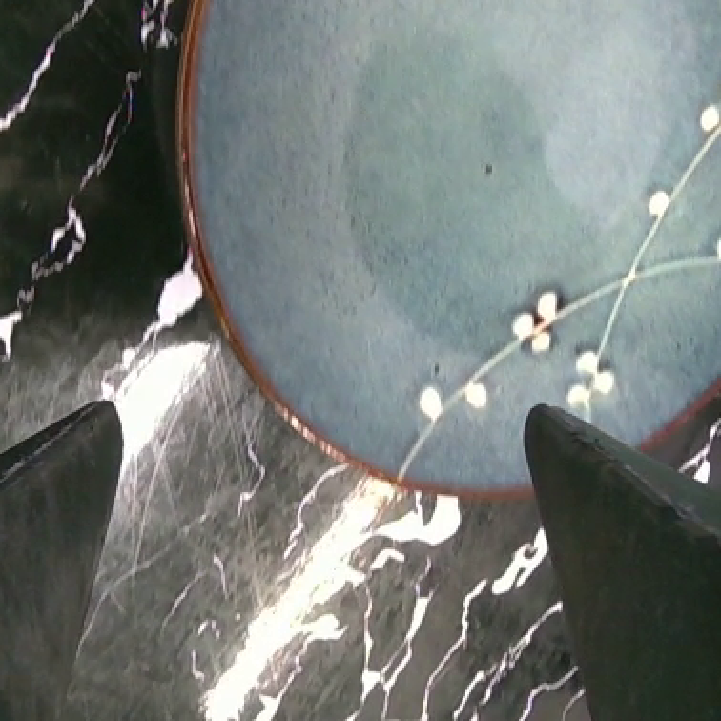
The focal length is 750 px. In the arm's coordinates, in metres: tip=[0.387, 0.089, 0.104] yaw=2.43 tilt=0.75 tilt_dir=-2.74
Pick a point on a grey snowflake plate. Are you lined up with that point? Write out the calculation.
Grey snowflake plate: pixel (519, 119)
Going straight down, the gripper lands at: (272, 379)
Gap right in the picture: about 0.075 m
Gap up in the picture: about 0.065 m
Picture right, in the arm's axes = (cos(yaw), sin(yaw)) = (cos(2.43), sin(2.43)) = (-0.757, 0.653)
Picture up, in the arm's axes = (-sin(yaw), cos(yaw)) = (-0.653, -0.757)
Move = gap right * picture right + gap up * picture up = 0.075 * (-0.757, 0.653) + 0.065 * (-0.653, -0.757) = (-0.099, 0.000) m
Goal = tip + move = (0.387, 0.089) + (-0.099, 0.000) = (0.288, 0.089) m
Length of the move = sqrt((-0.099)^2 + 0.000^2) = 0.099 m
Lined up (within 0.02 m)? 0.099 >= 0.02, so no
